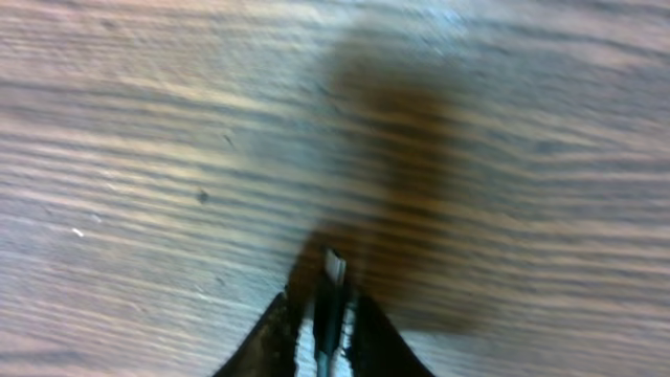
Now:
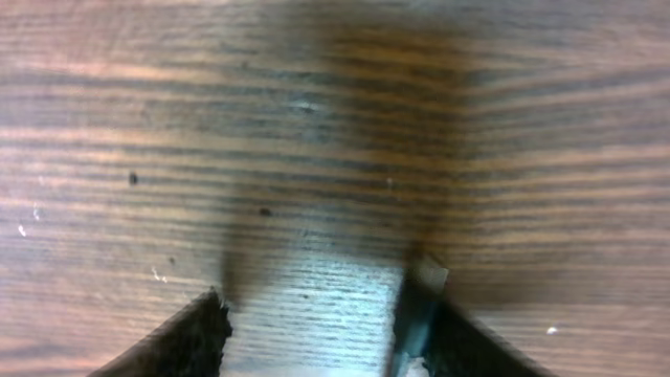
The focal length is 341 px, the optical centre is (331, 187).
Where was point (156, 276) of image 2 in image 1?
[200, 295]
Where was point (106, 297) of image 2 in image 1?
[143, 309]
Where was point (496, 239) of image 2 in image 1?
[547, 302]
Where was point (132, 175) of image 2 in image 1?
[203, 193]
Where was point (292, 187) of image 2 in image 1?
[356, 226]
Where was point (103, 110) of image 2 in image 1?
[190, 129]
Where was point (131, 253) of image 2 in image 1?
[180, 269]
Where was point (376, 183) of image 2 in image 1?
[438, 233]
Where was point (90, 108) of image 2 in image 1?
[179, 126]
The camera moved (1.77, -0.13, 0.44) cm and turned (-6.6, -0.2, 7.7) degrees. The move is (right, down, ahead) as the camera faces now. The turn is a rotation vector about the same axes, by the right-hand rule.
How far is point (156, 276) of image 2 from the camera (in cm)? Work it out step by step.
Same point in image 1: (200, 295)
Lens distortion: small
With the camera's turn undone = (200, 295) rotated by (6.6, 0.2, -7.7) degrees = (218, 269)
Parallax in x = 218 − 156 = 62 px
Pixels from centre = 218 − 331 = -113 px
Depth = (focal length × move right − pixels from centre × move ahead) ÷ parallax = (341 × 1.77 − (-113) × 0.44) ÷ 62 = (603.57 − (-49.72)) ÷ 62 = 653.29 ÷ 62 = 10.5 cm
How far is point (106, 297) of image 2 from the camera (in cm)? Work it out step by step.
Same point in image 1: (143, 309)
Lens distortion: small
With the camera's turn undone = (143, 309) rotated by (6.6, 0.2, -7.7) degrees = (166, 289)
Parallax in x = 166 − 106 = 60 px
Pixels from centre = 166 − 331 = -165 px
Depth = (focal length × move right − pixels from centre × move ahead) ÷ parallax = (341 × 1.77 − (-165) × 0.44) ÷ 60 = (603.57 − (-72.6)) ÷ 60 = 676.17 ÷ 60 = 11.3 cm
